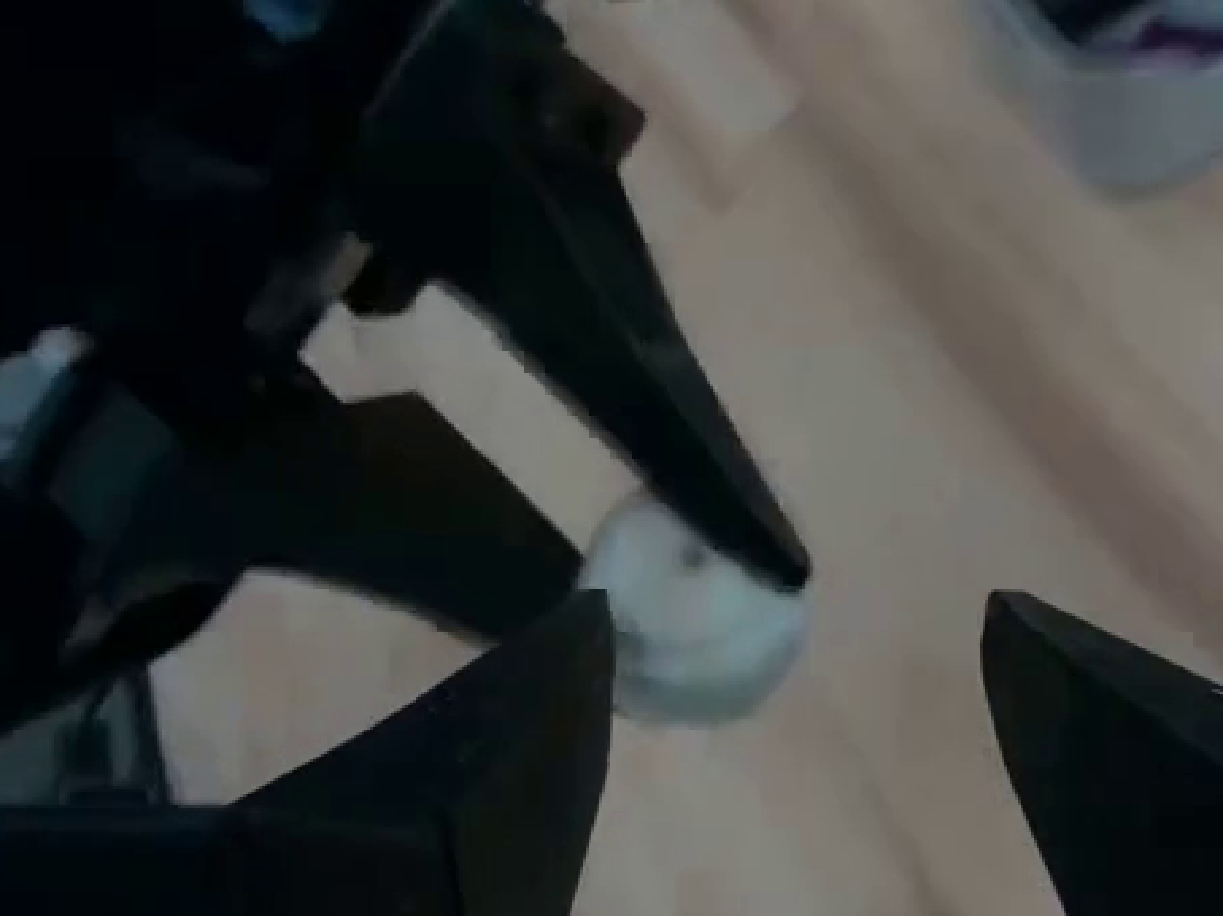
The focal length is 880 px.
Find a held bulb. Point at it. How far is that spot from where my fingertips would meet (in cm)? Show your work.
Where the fingertips would meet: pixel (812, 627), depth ~ 10.9 cm
Held bulb: pixel (695, 620), depth ~ 11.5 cm
Forward = object depth - fingertip depth = 11.5 - 10.9 = 0.6 cm
Right of the fingertips ~ -1.5 cm
Down from the fingertips ~ 0.0 cm
Straight-line distance = sqrt(forward**2 + right**2 + down**2) = sqrt(0.6**2 + (-1.5)**2 + 0.0**2) = 1.6 cm
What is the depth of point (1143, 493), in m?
0.307
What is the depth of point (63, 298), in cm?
11.0
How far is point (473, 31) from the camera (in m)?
0.103
